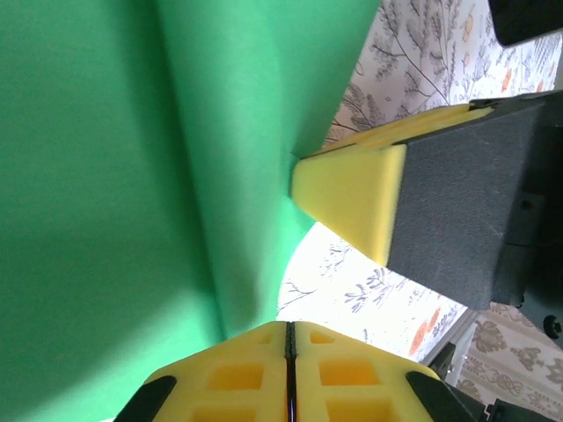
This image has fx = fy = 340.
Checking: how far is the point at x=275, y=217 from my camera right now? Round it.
0.11m or so.
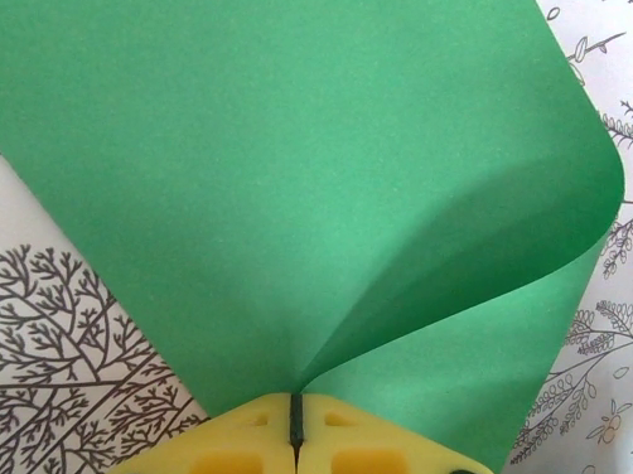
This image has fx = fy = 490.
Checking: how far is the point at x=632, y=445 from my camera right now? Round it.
0.15m or so.
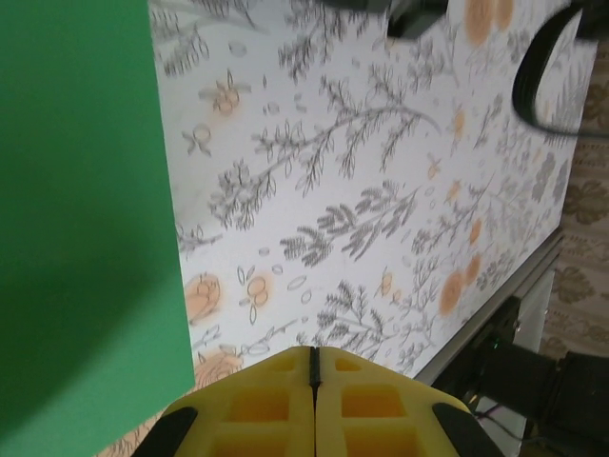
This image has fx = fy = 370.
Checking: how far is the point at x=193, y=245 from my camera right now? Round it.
0.13m or so.
